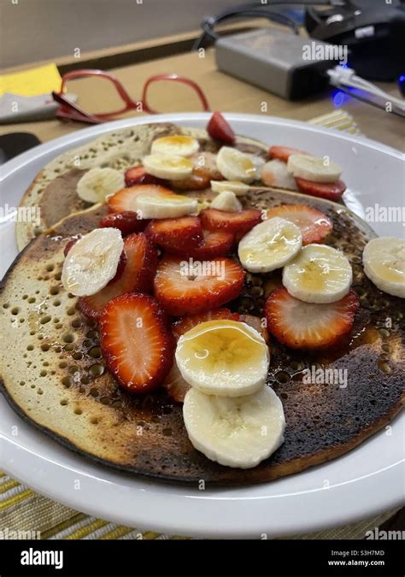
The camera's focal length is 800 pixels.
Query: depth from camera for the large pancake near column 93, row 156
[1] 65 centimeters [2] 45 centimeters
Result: [2]
